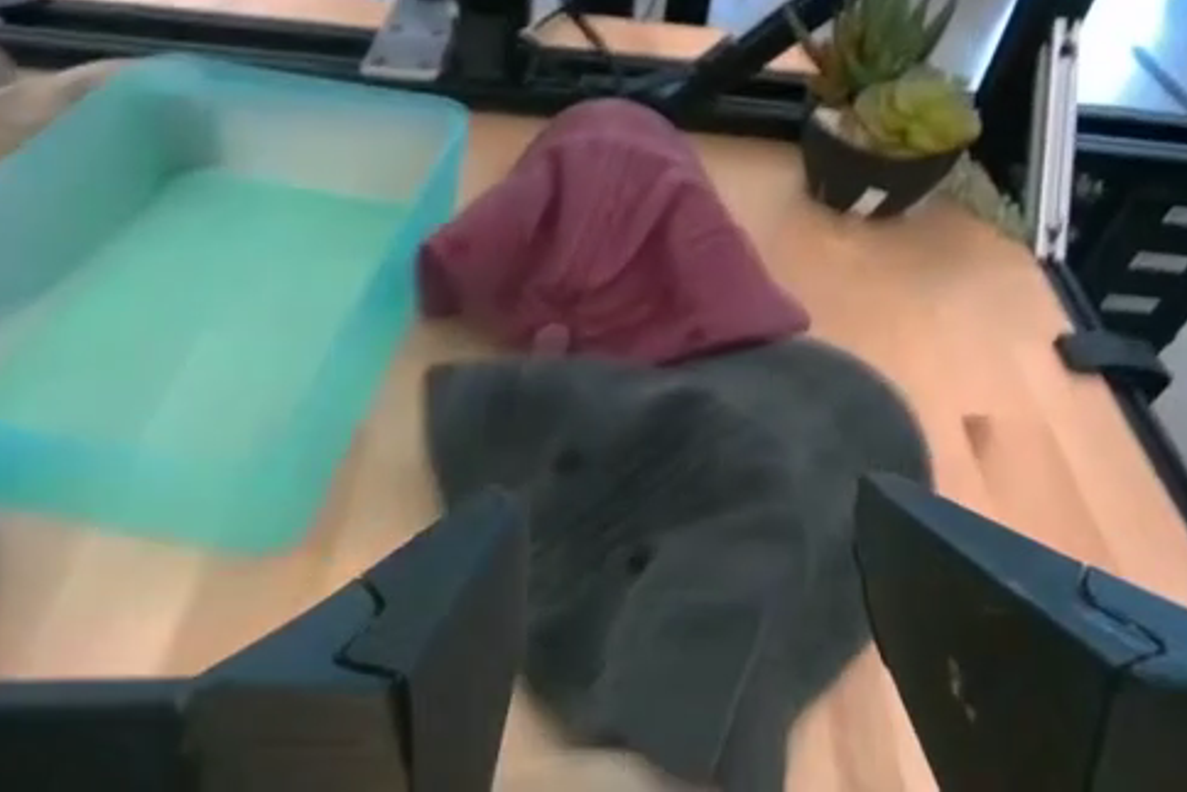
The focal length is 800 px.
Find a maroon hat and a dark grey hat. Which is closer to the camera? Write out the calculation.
Maroon hat: pixel (592, 261), depth ≈ 38.5 cm
Dark grey hat: pixel (685, 464), depth ≈ 29.4 cm
Comparison: 29.4 < 38.5
Closer: dark grey hat
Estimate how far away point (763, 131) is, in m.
0.56
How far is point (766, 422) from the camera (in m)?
0.30
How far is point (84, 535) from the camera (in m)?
0.30
